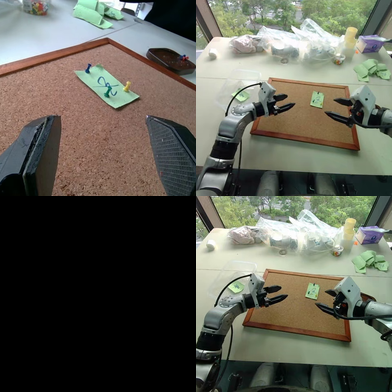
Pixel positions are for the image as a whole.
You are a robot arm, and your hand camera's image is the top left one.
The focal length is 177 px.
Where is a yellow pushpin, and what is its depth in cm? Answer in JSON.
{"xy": [127, 86], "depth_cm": 24.0}
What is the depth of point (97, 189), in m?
0.134
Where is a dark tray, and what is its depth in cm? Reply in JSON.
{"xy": [159, 57], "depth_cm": 33.7}
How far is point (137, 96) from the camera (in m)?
0.238
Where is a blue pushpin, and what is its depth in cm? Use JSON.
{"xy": [87, 69], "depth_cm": 25.2}
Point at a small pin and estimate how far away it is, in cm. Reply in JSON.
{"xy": [182, 57], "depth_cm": 37.0}
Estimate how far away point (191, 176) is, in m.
0.061
